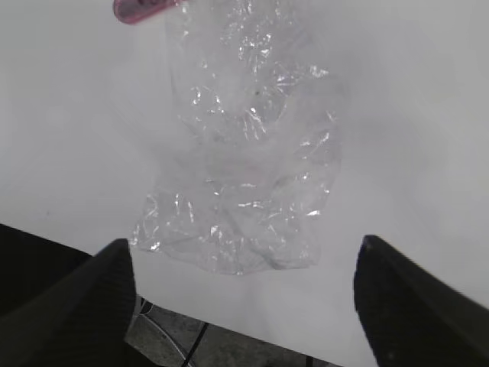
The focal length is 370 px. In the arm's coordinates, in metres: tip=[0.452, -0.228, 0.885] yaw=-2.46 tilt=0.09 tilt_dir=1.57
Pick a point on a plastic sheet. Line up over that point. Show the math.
Plastic sheet: at (233, 206)
Where the gripper would land: (249, 131)
Gap right in the image ≈ -0.009 m
Gap up in the image ≈ -0.046 m
Image right, in the arm's axes = (cos(yaw), sin(yaw)) = (cos(-2.46), sin(-2.46)) = (-0.777, -0.630)
Image up, in the arm's axes = (-sin(yaw), cos(yaw)) = (0.630, -0.777)
Move = gap right × image right + gap up × image up = -0.009 × (-0.777, -0.630) + (-0.046) × (0.630, -0.777) = (-0.022, 0.041) m
Target = tip + move = (0.452, -0.228) + (-0.022, 0.041) = (0.430, -0.187) m
Distance to move = √((-0.022)² + 0.041²) = 0.047 m
Lined up to begin with (within 0.02 m)? 0.047 ≥ 0.02, so no
